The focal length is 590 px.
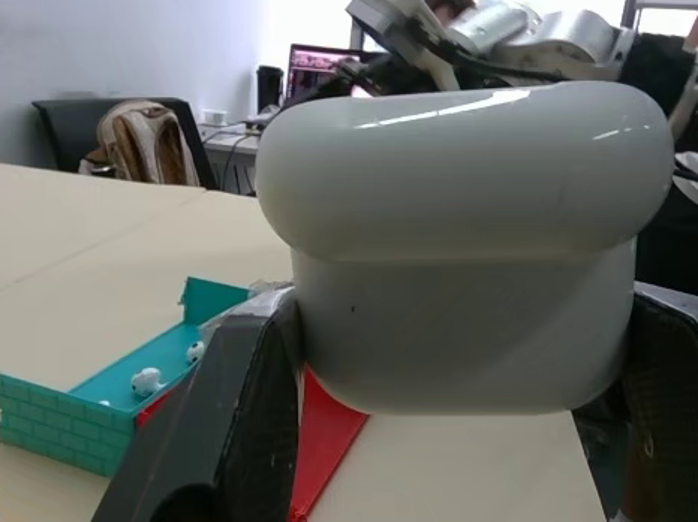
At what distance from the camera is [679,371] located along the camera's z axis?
0.238ft

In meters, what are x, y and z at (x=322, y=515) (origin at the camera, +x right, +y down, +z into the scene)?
(-0.011, 0.108, 0.251)

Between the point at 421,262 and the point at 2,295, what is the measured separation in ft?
1.39

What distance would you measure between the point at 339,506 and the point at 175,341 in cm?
17.1

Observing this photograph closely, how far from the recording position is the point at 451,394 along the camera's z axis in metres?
0.09

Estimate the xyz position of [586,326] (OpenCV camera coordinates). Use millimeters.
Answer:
(34, 10, 83)

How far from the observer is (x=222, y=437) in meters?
0.06

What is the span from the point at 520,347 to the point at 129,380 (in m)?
0.28

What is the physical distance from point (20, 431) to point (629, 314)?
0.908ft

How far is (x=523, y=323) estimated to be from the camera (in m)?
0.08

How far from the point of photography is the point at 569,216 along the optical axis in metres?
0.07

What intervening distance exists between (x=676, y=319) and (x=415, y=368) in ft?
0.12

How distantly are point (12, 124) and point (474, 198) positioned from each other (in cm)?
111.2

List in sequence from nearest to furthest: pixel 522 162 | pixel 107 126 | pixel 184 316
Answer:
pixel 522 162 → pixel 184 316 → pixel 107 126

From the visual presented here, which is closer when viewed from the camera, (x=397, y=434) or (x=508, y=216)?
(x=508, y=216)

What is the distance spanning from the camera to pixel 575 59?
0.32 meters

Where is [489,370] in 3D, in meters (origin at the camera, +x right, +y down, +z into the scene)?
(0.021, 0.016, 0.087)

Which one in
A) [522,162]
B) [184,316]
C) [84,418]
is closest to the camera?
[522,162]

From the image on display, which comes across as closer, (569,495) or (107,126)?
(569,495)

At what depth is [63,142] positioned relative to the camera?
3.497 feet

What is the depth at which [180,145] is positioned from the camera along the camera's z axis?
1.27m

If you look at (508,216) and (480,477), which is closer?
(508,216)

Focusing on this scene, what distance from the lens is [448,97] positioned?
0.08 meters
